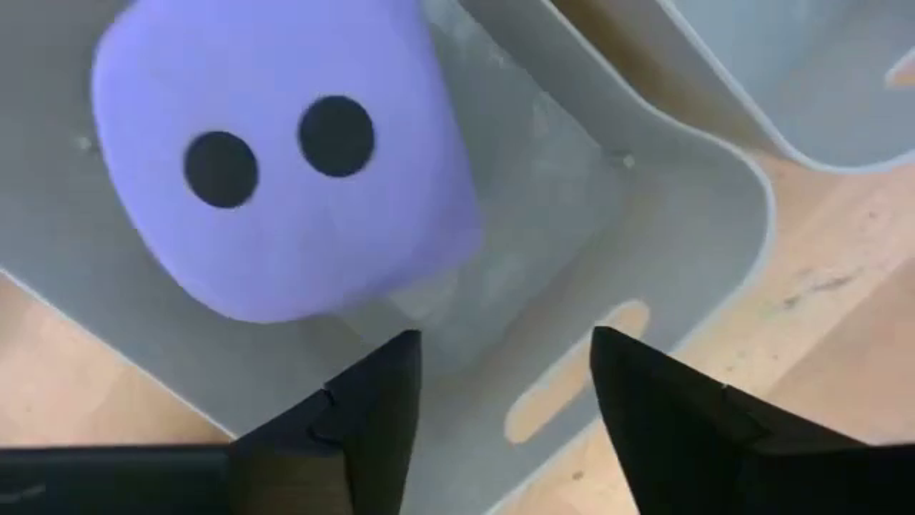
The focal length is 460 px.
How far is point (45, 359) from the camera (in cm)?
20.4
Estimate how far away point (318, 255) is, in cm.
11.0
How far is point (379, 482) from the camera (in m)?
0.071
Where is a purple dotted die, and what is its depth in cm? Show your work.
Position in the image: (283, 150)
Opposite edges: (113, 181), (449, 109)
Apparent size = sqrt((449 - 113)**2 + (181 - 109)**2) = 344 px
Physical size ~ 7.6 cm
Distance = focal length * physical size / apparent size = 460 * 7.6 / 344 = 10.2 cm
